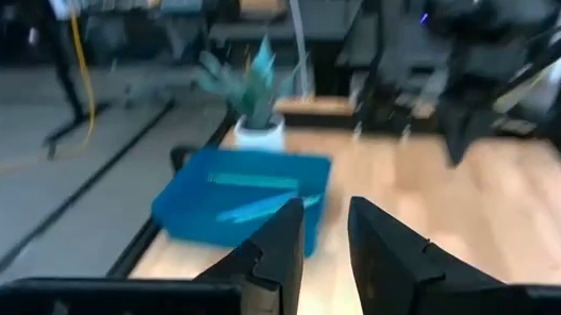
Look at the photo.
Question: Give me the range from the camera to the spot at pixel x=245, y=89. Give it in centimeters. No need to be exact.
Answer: 60cm

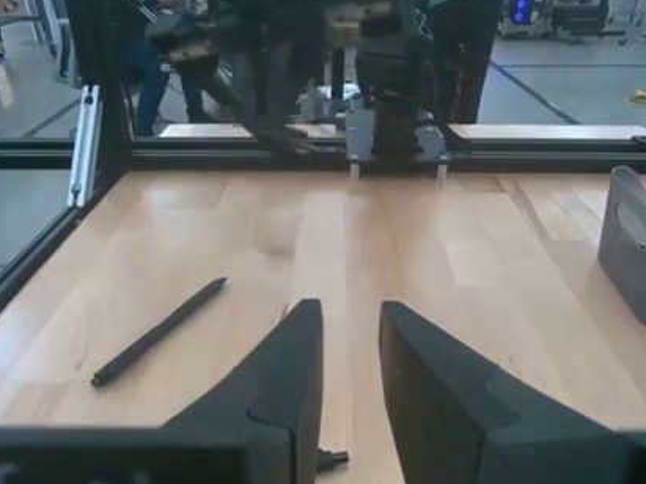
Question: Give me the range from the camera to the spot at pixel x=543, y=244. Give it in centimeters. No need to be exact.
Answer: 50cm

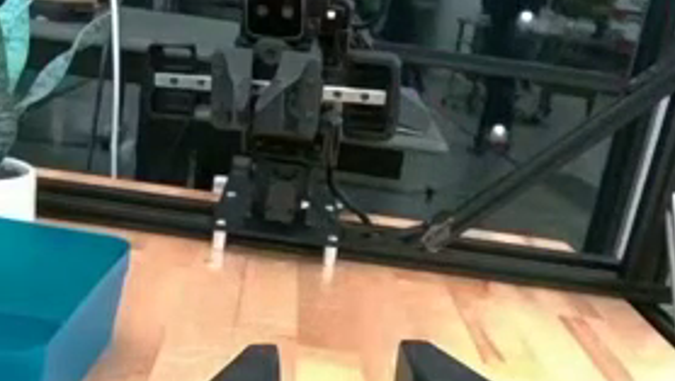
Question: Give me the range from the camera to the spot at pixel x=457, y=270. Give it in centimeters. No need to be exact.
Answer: 78cm

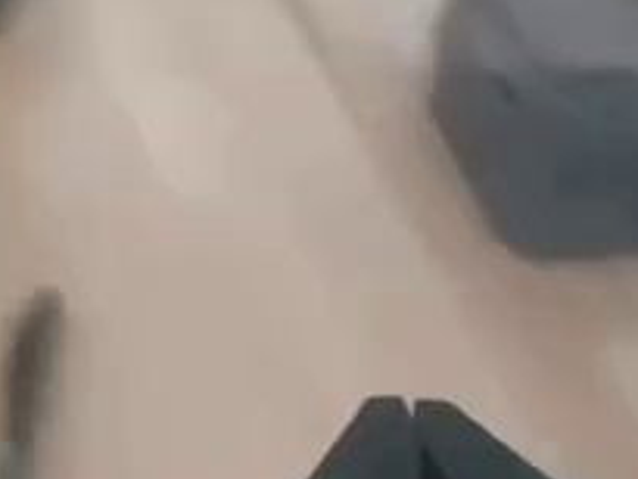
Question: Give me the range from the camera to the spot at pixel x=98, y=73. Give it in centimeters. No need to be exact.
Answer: 45cm

